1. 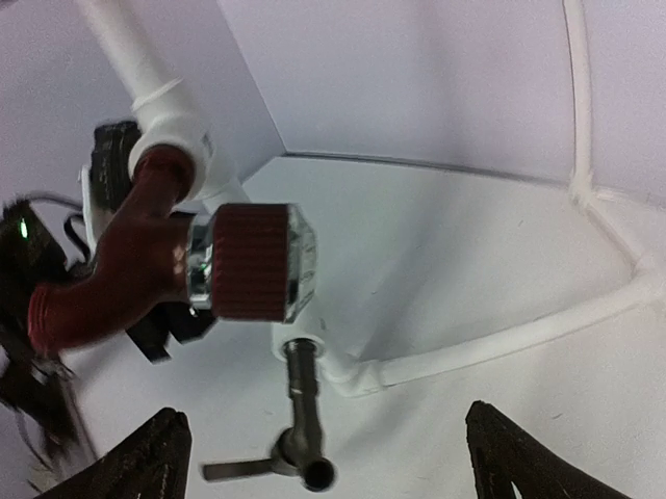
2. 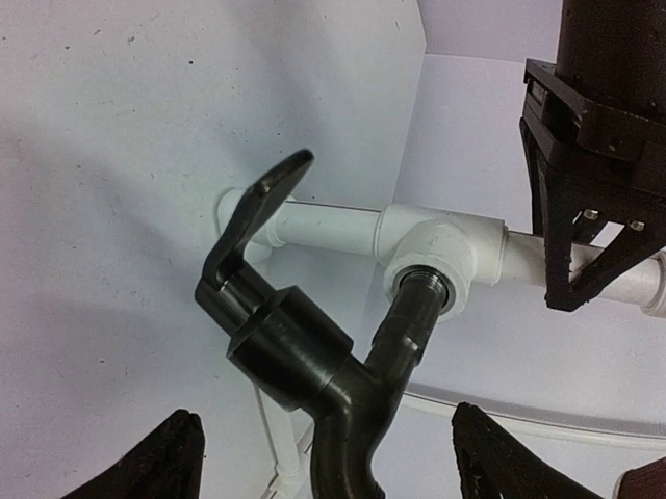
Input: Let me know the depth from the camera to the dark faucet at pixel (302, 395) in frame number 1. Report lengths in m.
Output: The depth is 0.210 m.
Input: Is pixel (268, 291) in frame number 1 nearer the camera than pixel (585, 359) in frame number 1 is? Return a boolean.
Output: True
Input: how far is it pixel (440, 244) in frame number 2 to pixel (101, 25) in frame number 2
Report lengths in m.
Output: That's roughly 0.187 m.
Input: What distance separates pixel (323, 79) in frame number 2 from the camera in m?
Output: It's roughly 0.319 m from the lens.
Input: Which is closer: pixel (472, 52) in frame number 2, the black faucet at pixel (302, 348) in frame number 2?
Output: The nearer one is the black faucet at pixel (302, 348) in frame number 2.
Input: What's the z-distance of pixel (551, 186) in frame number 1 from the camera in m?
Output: It's 0.464 m away.
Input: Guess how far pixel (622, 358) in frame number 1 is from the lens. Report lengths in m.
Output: The depth is 0.256 m.
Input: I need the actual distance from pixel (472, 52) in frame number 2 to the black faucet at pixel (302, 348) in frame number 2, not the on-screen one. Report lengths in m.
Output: Best guess: 0.846 m.
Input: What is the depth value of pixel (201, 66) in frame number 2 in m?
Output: Its depth is about 0.186 m.
